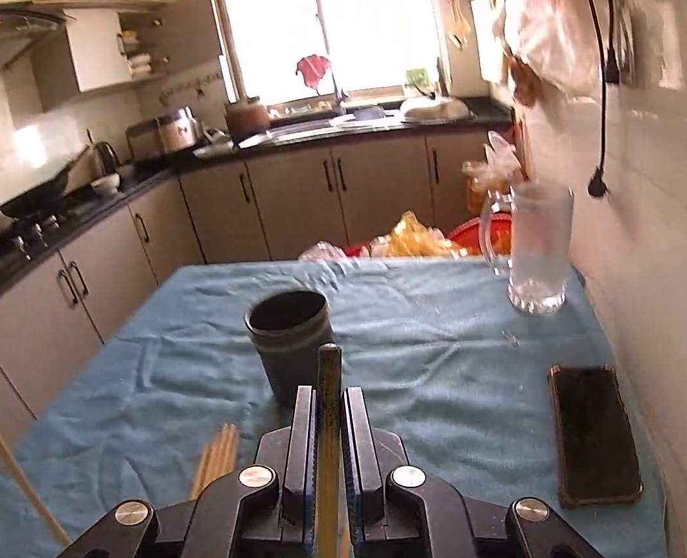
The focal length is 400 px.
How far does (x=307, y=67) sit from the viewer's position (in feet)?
5.480

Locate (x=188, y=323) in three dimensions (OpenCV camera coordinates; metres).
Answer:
(-0.236, 0.066, 0.575)

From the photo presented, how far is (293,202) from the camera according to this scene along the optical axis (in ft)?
5.393

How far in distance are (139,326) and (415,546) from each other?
2.046 ft

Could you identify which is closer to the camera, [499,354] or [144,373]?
[499,354]

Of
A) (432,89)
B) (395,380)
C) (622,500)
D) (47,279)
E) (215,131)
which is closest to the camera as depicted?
(622,500)

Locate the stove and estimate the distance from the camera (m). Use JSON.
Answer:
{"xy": [6, 231], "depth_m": 1.177}

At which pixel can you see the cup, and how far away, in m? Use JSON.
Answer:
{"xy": [291, 348], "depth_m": 0.355}

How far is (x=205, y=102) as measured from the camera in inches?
79.10

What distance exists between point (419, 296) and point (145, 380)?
1.274ft

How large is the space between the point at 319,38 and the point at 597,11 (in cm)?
172.8

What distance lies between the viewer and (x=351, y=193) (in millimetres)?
1578

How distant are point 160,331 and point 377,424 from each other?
375 mm

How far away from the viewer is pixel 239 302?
607 mm

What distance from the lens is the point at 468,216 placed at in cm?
152.5

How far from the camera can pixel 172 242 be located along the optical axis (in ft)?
5.379

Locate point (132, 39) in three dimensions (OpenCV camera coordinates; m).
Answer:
(-1.128, -1.336, 1.667)

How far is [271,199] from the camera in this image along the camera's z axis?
1.654 m

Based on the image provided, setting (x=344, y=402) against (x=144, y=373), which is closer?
(x=344, y=402)
